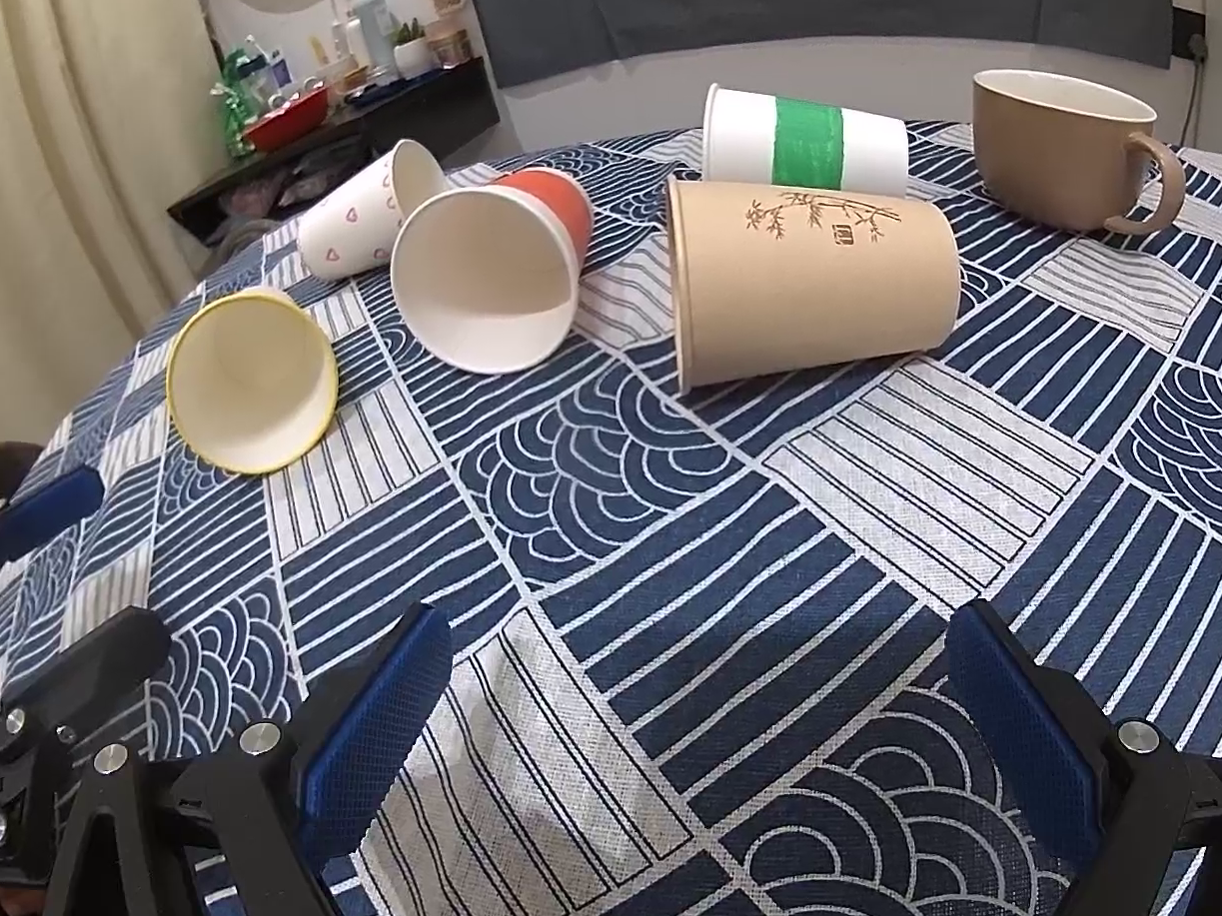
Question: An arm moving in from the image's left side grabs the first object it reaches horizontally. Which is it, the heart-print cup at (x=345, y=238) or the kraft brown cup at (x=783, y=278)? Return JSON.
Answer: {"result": "the heart-print cup"}

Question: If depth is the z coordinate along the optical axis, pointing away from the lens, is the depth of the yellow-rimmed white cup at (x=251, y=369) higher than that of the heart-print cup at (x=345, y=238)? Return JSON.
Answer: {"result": "no"}

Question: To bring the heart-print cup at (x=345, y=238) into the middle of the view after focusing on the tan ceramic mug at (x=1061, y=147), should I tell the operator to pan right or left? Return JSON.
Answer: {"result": "left"}

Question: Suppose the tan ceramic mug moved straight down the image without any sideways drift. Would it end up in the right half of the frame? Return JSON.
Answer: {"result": "yes"}

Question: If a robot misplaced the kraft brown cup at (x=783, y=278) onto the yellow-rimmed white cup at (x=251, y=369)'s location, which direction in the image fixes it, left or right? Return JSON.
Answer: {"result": "right"}

